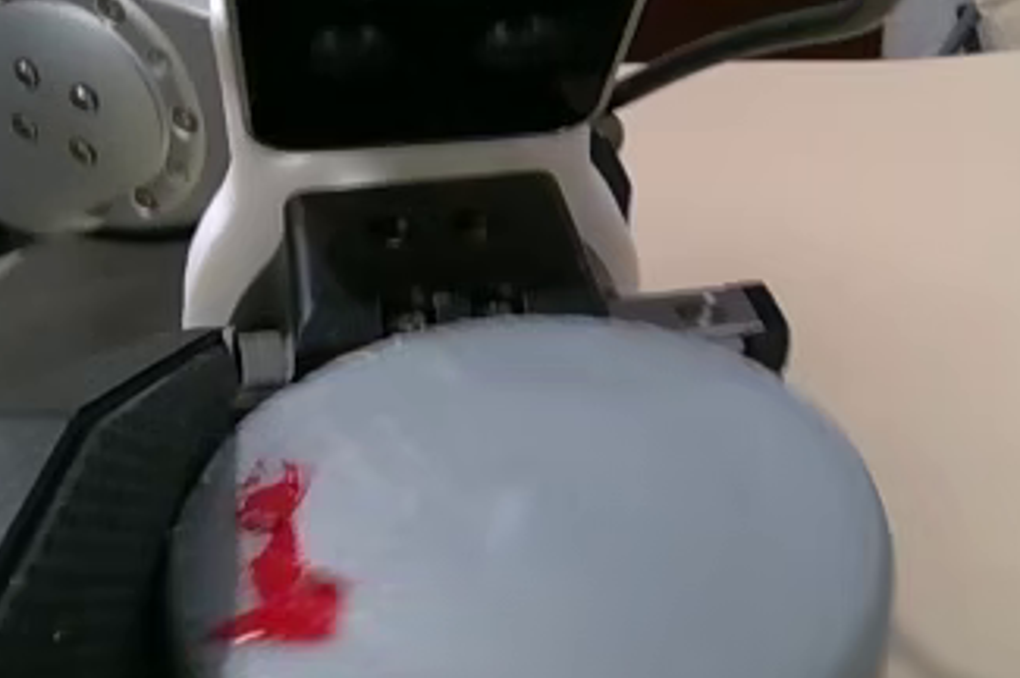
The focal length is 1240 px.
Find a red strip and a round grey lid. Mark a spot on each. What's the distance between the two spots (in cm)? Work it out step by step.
Red strip: at (296, 597), depth ≈ 7.6 cm
Round grey lid: at (535, 582), depth ≈ 7.3 cm
Offset in the image plane ≈ 1.5 cm
Depth offset = 7.6 - 7.3 = 0.3 cm
Total distance = sqrt(offset in the image plane^2 + depth offset^2) = sqrt(1.5^2 + 0.3^2) = 1.5 cm
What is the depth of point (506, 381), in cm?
8.7
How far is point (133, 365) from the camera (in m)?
0.082
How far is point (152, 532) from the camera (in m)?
0.079
